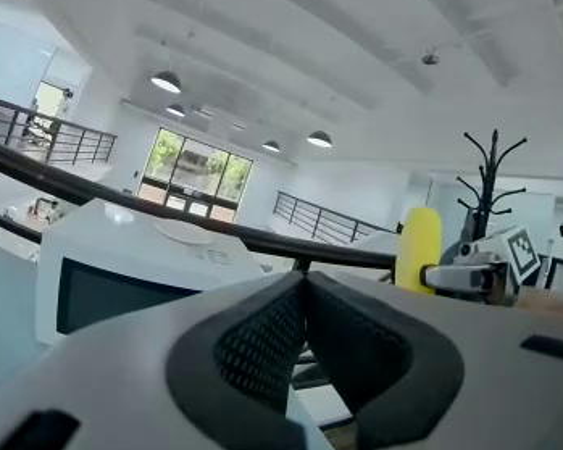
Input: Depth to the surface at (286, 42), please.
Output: Roughly 359 centimetres.
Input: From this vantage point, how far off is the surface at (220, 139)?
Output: Close to 656 centimetres.
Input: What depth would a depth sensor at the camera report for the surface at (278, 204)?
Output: Approximately 755 centimetres.
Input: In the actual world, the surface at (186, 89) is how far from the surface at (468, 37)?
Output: Estimated: 683 centimetres.
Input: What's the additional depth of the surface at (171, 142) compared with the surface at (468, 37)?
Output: The surface at (171, 142) sits 479 centimetres further back.
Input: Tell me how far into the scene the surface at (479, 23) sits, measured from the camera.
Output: It's 163 centimetres away.
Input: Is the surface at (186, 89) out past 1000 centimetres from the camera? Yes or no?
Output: no
